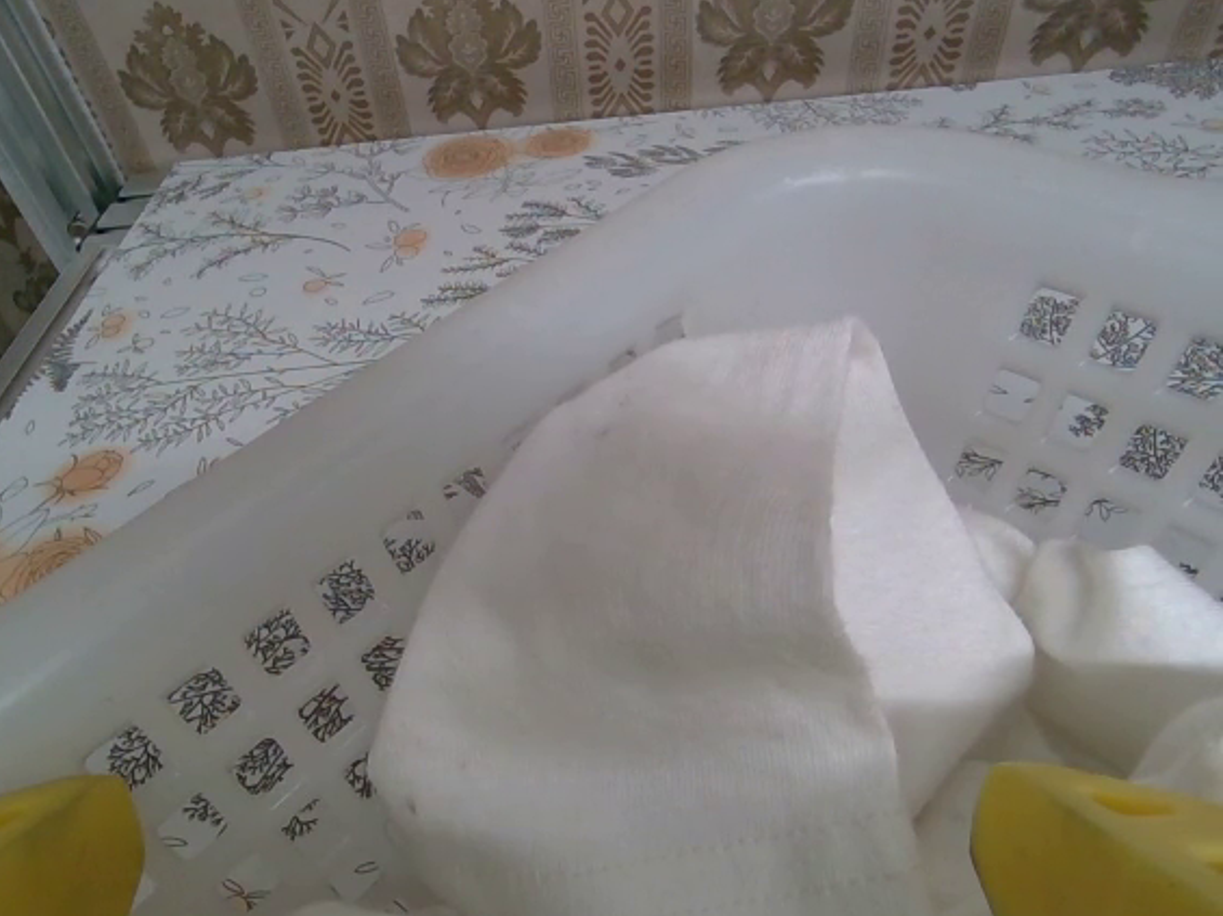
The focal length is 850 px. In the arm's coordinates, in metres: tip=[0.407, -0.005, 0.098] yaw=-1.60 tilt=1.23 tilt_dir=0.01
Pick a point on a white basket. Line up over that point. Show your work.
White basket: pixel (271, 607)
Spot straight below the gripper: (559, 829)
Gap right in the image: about -0.033 m
Gap up in the image: about 0.020 m
Image right, in the arm's axes = (cos(yaw), sin(yaw)) = (cos(-1.60), sin(-1.60)) = (-0.029, -1.000)
Image up, in the arm's axes = (-sin(yaw), cos(yaw)) = (1.000, -0.029)
Move = gap right * image right + gap up * image up = -0.033 * (-0.029, -1.000) + 0.020 * (1.000, -0.029) = (0.021, 0.032) m
New position = tip + move = (0.407, -0.005) + (0.021, 0.032) = (0.428, 0.027) m
Distance to move = sqrt(0.021^2 + 0.032^2) = 0.038 m
Lined up already (within 0.02 m)? 0.038 >= 0.02, so no
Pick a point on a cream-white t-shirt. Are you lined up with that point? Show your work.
Cream-white t-shirt: pixel (704, 631)
Spot straight below the gripper: (559, 829)
Gap right in the image: about 0.019 m
Gap up in the image: about 0.015 m
Image right, in the arm's axes = (cos(yaw), sin(yaw)) = (cos(-1.60), sin(-1.60)) = (-0.029, -1.000)
Image up, in the arm's axes = (-sin(yaw), cos(yaw)) = (1.000, -0.029)
Move = gap right * image right + gap up * image up = 0.019 * (-0.029, -1.000) + 0.015 * (1.000, -0.029) = (0.014, -0.019) m
New position = tip + move = (0.407, -0.005) + (0.014, -0.019) = (0.421, -0.024) m
Distance to move = sqrt(0.014^2 + (-0.019)^2) = 0.024 m
Lined up (within 0.02 m)? 0.024 >= 0.02, so no
